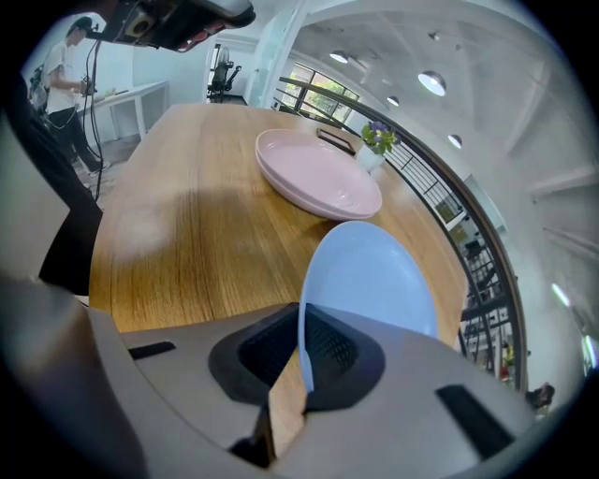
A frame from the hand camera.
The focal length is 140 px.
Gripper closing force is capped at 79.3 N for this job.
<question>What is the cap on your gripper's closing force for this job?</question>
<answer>My gripper's closing force is capped at 79.3 N.</answer>
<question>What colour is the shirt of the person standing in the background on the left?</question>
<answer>White</answer>
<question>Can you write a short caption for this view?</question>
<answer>A gripper holds a plate by its rim over a table, with other plates and a small potted plant nearby.</answer>
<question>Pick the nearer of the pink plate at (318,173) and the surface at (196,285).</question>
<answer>It looks like the surface at (196,285) is nearer.</answer>
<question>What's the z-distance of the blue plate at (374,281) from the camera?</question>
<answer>It's roughly 16.7 cm from the lens.</answer>
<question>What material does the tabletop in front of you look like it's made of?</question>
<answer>Wood</answer>
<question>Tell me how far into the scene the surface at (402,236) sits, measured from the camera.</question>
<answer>I'd estimate 29.0 cm.</answer>
